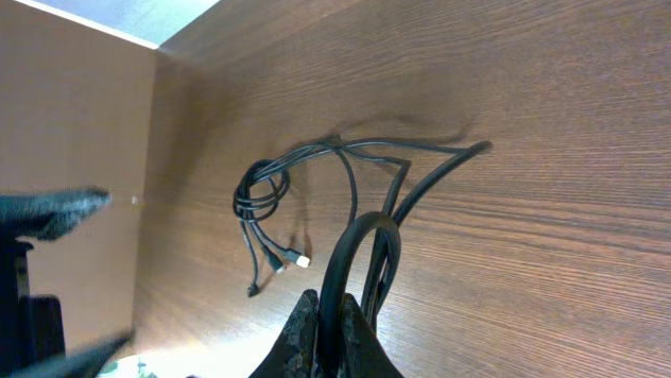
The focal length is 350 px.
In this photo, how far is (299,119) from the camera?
48.6 cm

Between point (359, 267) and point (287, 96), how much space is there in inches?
10.83

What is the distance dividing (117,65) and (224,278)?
2.138ft

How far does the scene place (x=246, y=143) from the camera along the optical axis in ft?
1.896

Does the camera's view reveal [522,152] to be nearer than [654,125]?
No

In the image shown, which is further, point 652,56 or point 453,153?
point 453,153

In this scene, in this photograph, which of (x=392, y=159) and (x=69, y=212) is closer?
(x=69, y=212)

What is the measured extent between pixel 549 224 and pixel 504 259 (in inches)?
1.75

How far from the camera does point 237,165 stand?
595 mm

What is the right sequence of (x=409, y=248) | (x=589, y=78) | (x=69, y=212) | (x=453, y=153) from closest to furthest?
(x=69, y=212), (x=589, y=78), (x=453, y=153), (x=409, y=248)

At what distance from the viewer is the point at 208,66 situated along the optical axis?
70.9 centimetres

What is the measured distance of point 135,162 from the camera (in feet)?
2.941

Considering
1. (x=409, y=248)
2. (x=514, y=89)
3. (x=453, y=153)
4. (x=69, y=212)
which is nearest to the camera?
(x=69, y=212)

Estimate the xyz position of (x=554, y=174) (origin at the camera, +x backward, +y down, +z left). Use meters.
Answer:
(-0.265, -0.011, -0.169)

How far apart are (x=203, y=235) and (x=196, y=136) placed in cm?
21.0

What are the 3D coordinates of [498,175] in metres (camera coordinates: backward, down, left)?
(-0.295, -0.011, -0.139)

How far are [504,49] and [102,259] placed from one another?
96.8 cm

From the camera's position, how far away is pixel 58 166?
2.561 ft

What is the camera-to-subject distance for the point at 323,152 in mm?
443

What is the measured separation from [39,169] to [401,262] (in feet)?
2.752

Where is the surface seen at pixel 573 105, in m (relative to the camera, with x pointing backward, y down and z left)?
(-0.260, -0.063, -0.181)

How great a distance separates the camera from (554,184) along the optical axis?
0.869 ft

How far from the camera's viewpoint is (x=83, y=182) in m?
0.816
